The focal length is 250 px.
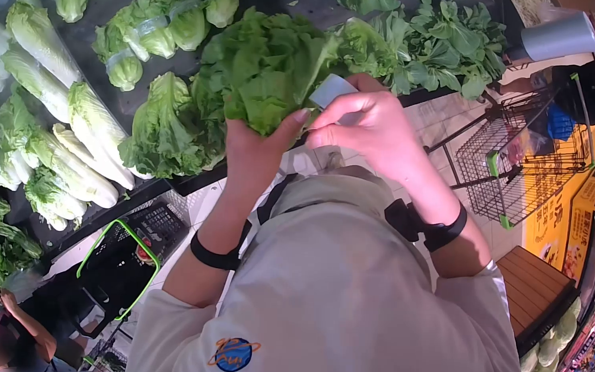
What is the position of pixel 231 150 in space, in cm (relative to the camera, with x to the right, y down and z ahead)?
(-8.0, -4.3, 28.8)

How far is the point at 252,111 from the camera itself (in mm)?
262

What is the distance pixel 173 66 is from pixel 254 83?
0.39 metres

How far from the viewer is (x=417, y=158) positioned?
0.22 m

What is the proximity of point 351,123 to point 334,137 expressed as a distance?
0.03 m

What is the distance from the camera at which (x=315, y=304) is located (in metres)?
0.23

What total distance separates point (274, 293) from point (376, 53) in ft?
1.56

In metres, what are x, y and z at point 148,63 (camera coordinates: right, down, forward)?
(-0.362, -0.307, 0.466)

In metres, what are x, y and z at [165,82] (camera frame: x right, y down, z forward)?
(-0.276, -0.224, 0.432)

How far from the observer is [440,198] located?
22.7cm

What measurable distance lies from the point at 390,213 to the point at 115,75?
62.0cm

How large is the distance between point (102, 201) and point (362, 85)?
0.81 meters

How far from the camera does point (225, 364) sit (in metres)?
0.17

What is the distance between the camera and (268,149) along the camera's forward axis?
28.4 cm

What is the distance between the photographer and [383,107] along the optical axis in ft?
0.71

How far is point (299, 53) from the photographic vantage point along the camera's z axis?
23.3 centimetres

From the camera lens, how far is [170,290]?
0.31 meters

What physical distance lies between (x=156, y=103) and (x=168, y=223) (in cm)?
115.5
